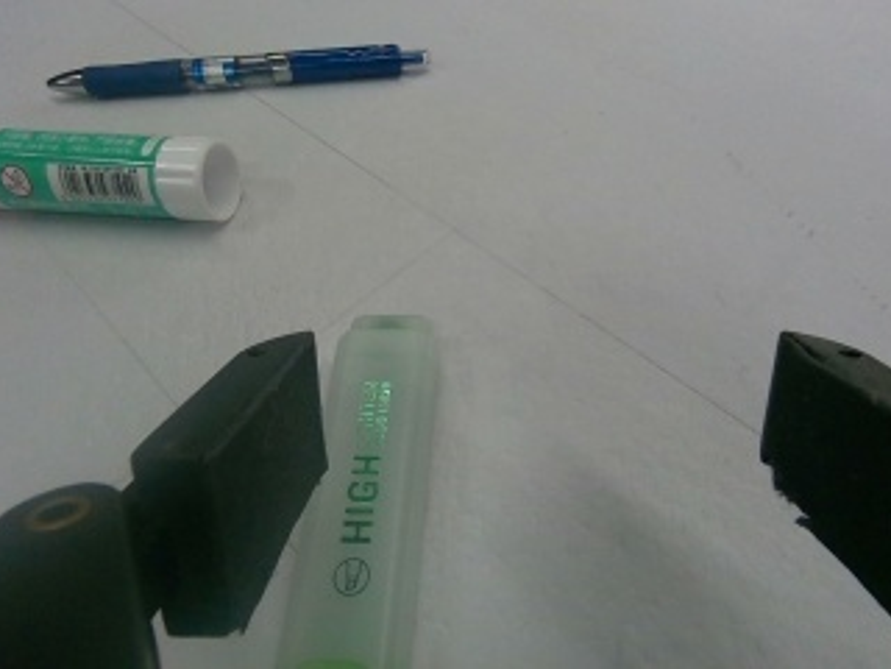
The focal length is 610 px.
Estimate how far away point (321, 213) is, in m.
0.193
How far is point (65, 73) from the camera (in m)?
0.236
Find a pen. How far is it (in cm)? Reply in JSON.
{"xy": [282, 68], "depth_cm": 23.3}
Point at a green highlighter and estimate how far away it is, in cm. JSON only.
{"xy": [357, 564], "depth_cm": 11.5}
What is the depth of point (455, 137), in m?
0.214
